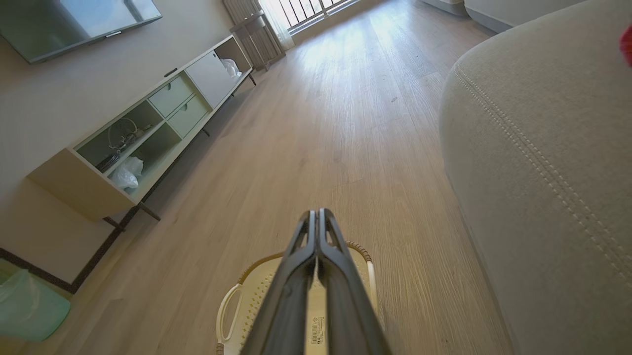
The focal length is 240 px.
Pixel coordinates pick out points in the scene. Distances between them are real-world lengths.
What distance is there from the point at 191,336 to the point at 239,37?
10.232ft

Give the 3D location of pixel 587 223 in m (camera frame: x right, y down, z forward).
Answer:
(0.190, 0.032, 0.161)

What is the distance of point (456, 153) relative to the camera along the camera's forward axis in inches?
15.29

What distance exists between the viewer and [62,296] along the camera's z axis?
112.8 centimetres

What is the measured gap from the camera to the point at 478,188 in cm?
32.6

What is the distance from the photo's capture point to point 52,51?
48.01 inches

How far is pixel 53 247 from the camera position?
3.725ft

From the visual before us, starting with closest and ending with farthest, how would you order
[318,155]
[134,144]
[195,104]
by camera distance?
1. [318,155]
2. [134,144]
3. [195,104]

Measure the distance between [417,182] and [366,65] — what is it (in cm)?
113.5

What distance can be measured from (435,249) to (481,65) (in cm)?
37.5

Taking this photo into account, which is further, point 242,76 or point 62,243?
point 242,76

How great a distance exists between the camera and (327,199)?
80.9 cm

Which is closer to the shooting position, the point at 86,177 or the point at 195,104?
the point at 86,177

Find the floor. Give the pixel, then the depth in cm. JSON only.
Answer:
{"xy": [345, 124], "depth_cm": 112.3}

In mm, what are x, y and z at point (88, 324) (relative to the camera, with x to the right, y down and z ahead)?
(-903, 588, 930)

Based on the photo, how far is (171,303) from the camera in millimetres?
794

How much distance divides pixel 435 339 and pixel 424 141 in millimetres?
578

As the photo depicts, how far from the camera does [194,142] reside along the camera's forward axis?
2082 millimetres

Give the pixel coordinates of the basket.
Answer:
(232,305)
